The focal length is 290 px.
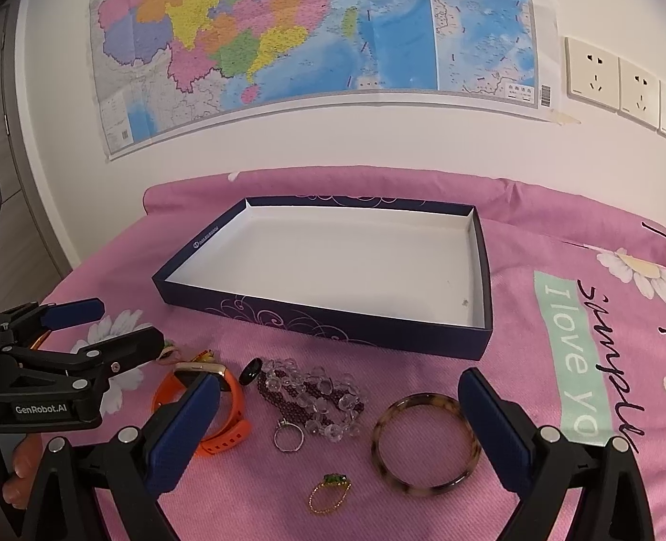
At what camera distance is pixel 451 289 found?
0.772ft

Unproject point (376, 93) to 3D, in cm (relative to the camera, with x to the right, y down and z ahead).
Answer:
(5.7, -23.7, 33.7)

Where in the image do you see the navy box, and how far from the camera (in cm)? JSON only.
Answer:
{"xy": [321, 318], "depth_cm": 19.6}

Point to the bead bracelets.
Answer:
[314, 399]

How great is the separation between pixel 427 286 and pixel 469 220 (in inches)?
4.61

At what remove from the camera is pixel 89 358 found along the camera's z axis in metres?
0.091

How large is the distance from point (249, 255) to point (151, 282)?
0.130 m

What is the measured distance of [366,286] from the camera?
0.251m

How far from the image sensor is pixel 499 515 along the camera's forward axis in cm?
8.9

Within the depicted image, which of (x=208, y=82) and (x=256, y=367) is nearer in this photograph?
(x=256, y=367)

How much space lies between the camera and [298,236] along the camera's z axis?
0.333 meters

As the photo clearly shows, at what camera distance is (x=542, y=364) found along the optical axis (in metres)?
0.159

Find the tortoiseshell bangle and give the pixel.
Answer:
[425,444]

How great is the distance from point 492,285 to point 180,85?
578 mm

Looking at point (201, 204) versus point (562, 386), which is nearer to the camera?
point (562, 386)

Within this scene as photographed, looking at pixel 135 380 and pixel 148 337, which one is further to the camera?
pixel 135 380

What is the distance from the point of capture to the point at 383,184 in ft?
1.273

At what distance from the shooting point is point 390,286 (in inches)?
9.72

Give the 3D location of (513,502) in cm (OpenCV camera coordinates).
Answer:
(9.4, 11.7, 9.3)

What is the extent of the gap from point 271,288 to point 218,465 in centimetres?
16.1
